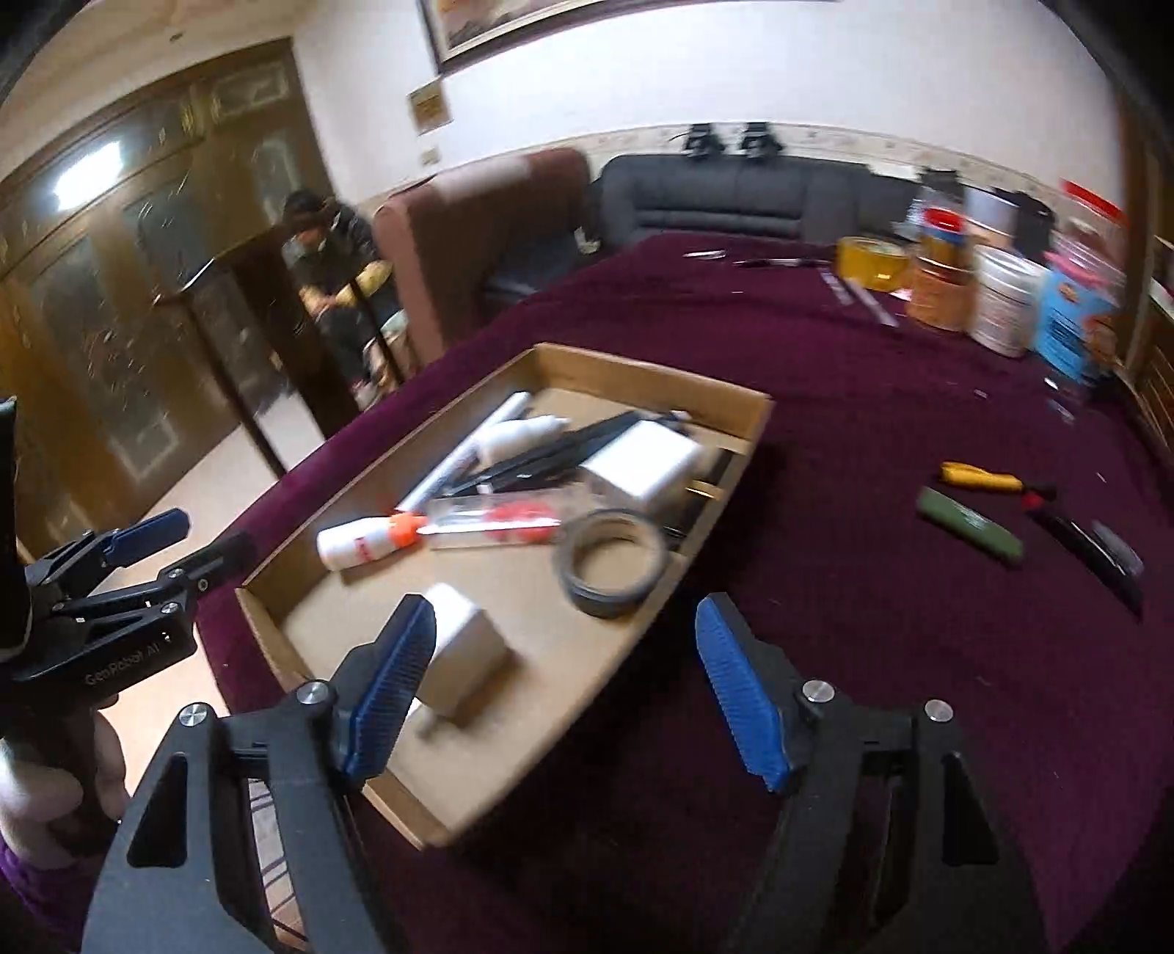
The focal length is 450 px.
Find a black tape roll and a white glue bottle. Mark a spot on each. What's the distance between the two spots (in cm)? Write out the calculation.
Black tape roll: pixel (596, 528), depth ≈ 23.8 cm
White glue bottle: pixel (360, 541), depth ≈ 25.2 cm
Difference in the image plane ≈ 14.0 cm
Depth difference = 25.2 - 23.8 = 1.4 cm
Straight-line distance = √(difference in the image plane² + depth difference²) = √(14.0² + 1.4²) = 14.1 cm
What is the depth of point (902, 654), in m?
0.157
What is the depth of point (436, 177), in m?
1.141
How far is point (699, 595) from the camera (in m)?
0.211
